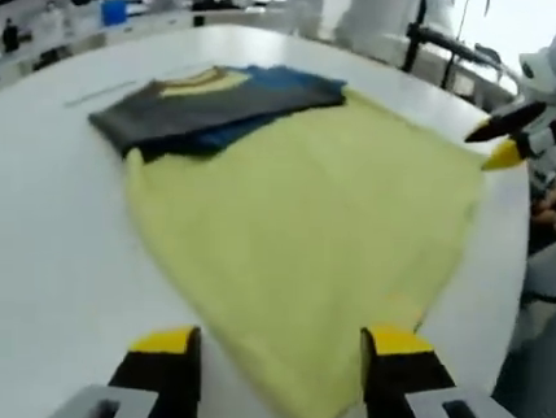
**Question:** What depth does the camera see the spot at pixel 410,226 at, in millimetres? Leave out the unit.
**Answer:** 191

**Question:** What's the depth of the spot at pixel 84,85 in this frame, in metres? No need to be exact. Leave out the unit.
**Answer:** 0.39

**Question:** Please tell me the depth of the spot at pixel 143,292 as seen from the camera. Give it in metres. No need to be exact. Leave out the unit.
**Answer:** 0.13

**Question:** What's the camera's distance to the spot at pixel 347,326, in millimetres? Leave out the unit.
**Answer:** 132

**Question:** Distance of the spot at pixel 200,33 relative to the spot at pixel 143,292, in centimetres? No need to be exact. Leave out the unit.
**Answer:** 95

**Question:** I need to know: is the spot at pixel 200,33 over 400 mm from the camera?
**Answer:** yes

